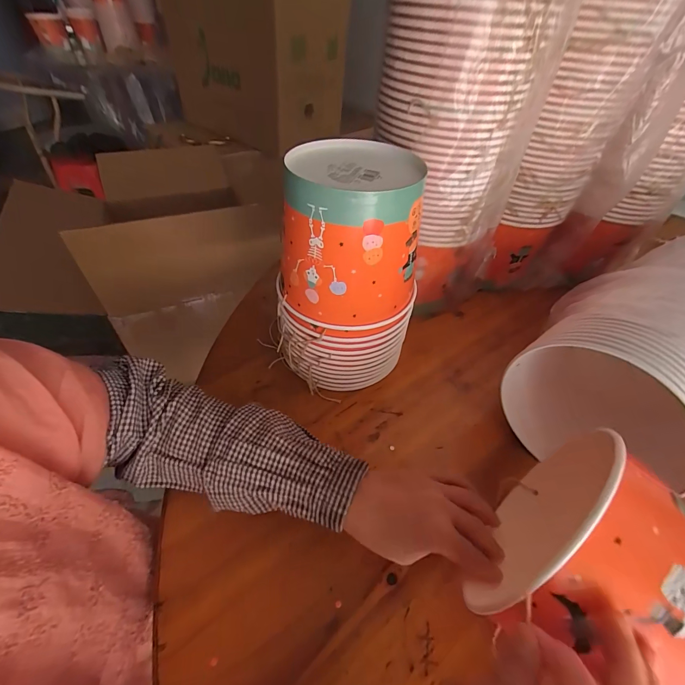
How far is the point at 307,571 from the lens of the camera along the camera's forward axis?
0.964 feet

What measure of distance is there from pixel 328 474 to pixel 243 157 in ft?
4.147

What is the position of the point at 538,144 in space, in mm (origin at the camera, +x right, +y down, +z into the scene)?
(236, -238, 407)

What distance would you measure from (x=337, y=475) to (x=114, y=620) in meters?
0.191

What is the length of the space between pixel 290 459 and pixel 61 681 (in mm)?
189

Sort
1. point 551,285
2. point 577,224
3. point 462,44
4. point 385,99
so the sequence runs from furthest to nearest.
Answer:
1. point 551,285
2. point 577,224
3. point 385,99
4. point 462,44

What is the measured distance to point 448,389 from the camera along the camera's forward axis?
0.446 metres

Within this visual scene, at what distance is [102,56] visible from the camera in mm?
1533

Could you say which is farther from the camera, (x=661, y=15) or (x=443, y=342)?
(x=443, y=342)

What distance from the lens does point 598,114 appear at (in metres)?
0.367

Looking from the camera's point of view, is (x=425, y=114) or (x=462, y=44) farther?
(x=425, y=114)

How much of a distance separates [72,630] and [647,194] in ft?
2.487

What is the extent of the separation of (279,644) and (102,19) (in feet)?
6.863

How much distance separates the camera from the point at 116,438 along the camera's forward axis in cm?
28.1

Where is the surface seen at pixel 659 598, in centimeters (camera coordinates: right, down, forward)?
(16.5, 13.4, 17.6)

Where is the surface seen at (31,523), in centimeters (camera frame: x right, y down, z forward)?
(-19.5, 11.3, 21.2)

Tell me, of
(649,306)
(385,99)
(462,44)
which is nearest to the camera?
(462,44)

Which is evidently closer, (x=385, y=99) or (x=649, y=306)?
(x=649, y=306)

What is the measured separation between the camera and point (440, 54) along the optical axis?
0.302 m

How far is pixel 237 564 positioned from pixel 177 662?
0.069 meters

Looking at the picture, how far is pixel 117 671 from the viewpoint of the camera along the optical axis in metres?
0.260

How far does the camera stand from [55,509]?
0.736 feet

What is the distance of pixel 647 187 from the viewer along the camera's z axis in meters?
0.464
